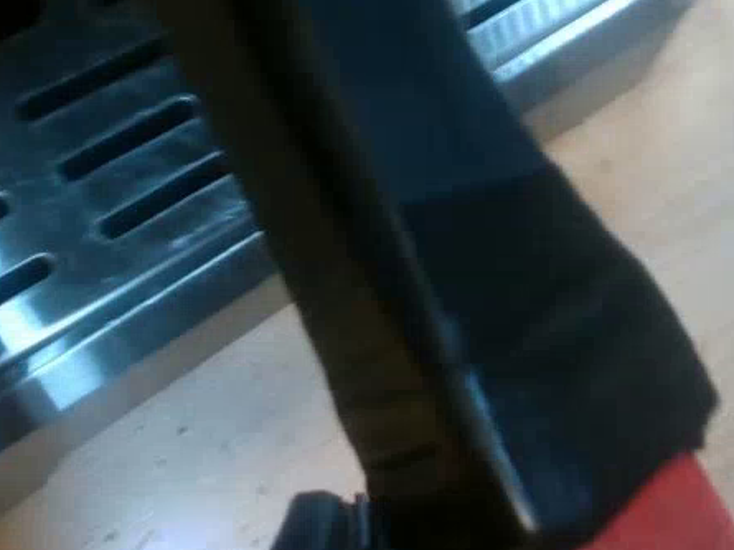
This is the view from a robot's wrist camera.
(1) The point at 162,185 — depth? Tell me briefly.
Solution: The range from the camera to the point at 162,185 is 23.5 centimeters.
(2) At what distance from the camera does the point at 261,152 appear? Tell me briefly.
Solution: Measured from the camera, the point at 261,152 is 8.9 centimeters away.
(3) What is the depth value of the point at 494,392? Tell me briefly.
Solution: From the viewpoint of this photo, the point at 494,392 is 8.0 centimeters away.
